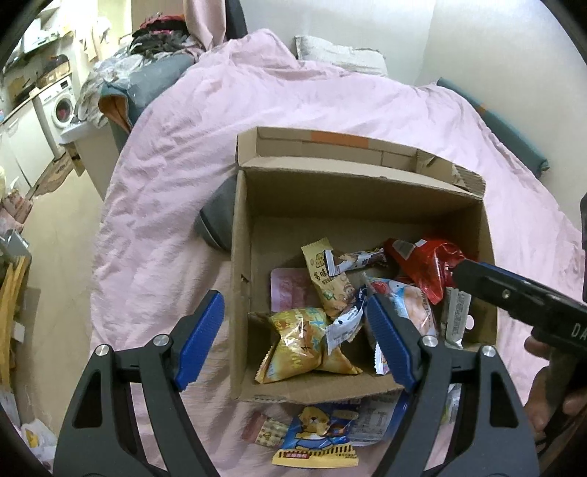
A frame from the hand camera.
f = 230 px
**Question:** Estimate the camera's range to the cardboard box @ <352, 206>. Measure in inches.
**Answer:** Approximately 9.6 in.

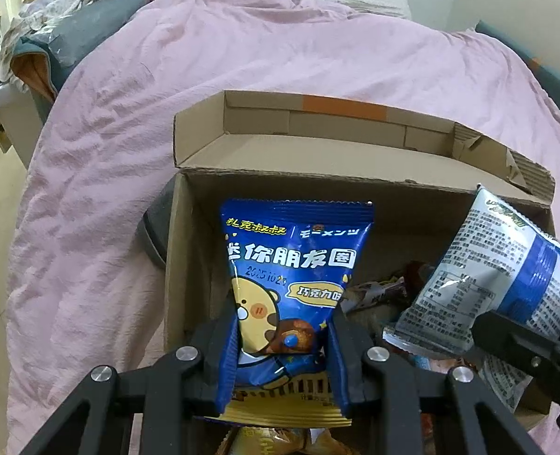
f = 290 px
**Question:** Estimate the camera's range to the blue packet @ <295, 273>. Measure in inches.
**Answer:** Approximately 4.4 in.

